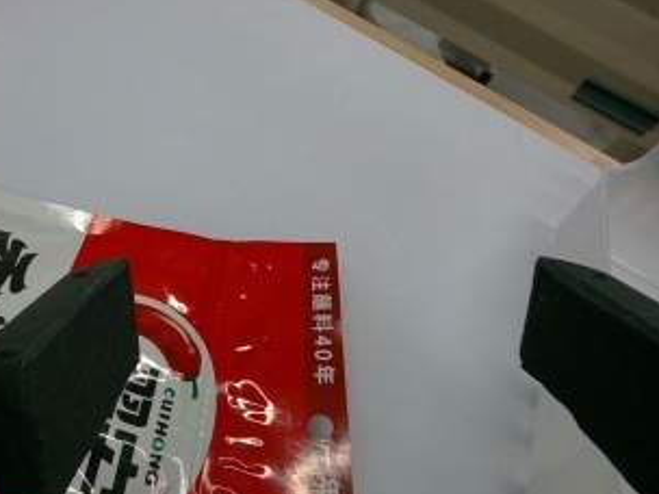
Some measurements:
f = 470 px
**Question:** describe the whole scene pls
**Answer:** A shiny red and white packet with Chinese text and a chili pepper graphic lies on a plain white surface, at the lower left. Two dark gripper fingers come in from the left and right edges. A translucent white plastic item is at the right, and a wooden edge runs across the top right with beige and grey things beyond it.

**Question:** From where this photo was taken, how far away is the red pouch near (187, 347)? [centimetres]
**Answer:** 15.7

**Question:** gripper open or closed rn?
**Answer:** It's open, with a wide gap between the fingers.

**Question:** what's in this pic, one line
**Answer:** A wrist camera view of a red and white packet with a chili pepper on it, lying on a white surface between two dark gripper fingers.

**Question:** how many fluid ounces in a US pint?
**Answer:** There are 16 US fluid ounces in a US pint.

